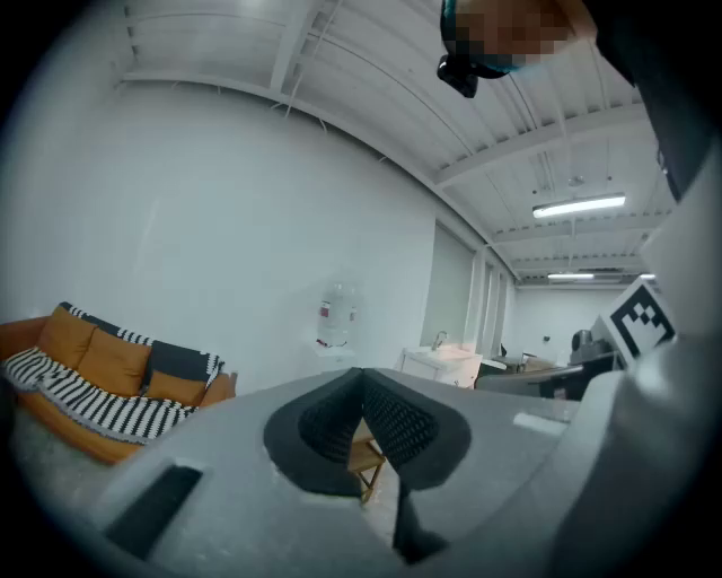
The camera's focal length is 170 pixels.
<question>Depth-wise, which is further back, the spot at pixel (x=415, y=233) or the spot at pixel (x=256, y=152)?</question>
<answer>The spot at pixel (x=415, y=233).</answer>
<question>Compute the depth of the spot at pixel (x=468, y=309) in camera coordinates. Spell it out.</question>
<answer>Two hundred eighty-nine centimetres.</answer>
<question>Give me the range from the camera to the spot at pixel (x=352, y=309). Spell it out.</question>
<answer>One hundred fourteen centimetres.</answer>
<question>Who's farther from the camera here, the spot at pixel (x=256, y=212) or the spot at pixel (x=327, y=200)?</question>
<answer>The spot at pixel (x=327, y=200).</answer>
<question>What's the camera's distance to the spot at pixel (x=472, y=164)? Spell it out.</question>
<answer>One hundred forty-three centimetres.</answer>
